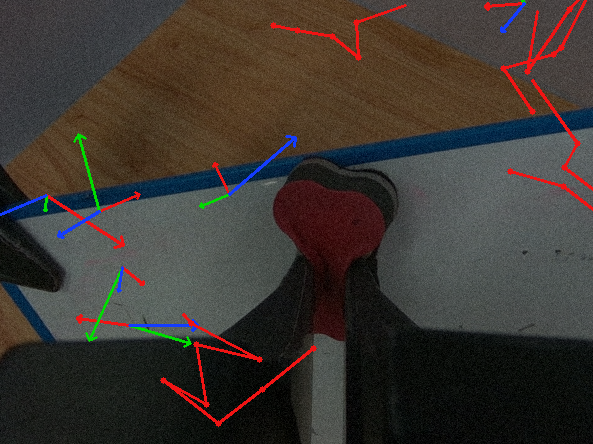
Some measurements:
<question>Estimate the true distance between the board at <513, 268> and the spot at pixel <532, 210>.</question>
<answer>approximately 26 mm</answer>
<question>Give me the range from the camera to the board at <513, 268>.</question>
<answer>approximately 151 mm</answer>
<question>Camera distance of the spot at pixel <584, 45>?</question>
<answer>approximately 304 mm</answer>
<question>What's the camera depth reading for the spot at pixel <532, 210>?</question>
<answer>approximately 138 mm</answer>
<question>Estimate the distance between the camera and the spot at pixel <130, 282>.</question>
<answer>approximately 180 mm</answer>
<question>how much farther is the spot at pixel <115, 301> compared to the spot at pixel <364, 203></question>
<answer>approximately 69 mm</answer>
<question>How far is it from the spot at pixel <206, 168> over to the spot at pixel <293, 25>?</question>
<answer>approximately 189 mm</answer>
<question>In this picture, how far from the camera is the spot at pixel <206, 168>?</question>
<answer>approximately 376 mm</answer>
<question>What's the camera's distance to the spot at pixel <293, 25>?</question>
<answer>approximately 428 mm</answer>
